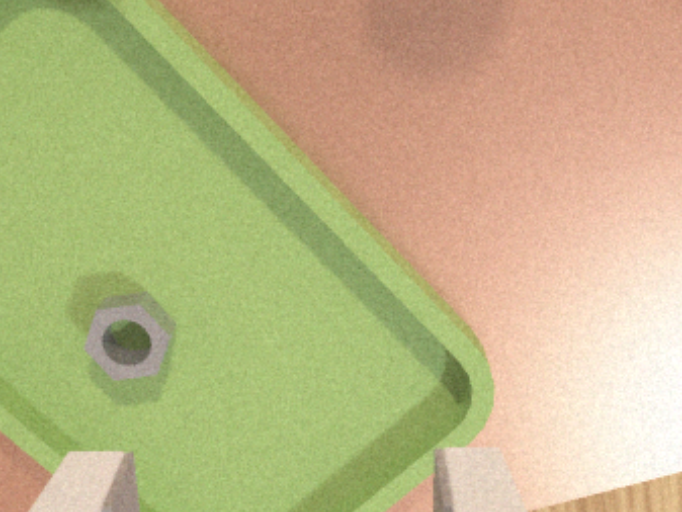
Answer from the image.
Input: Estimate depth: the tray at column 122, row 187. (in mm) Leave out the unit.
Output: 254
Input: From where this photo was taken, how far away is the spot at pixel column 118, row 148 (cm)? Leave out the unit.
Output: 25.1
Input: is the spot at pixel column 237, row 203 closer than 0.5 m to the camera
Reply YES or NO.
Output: YES
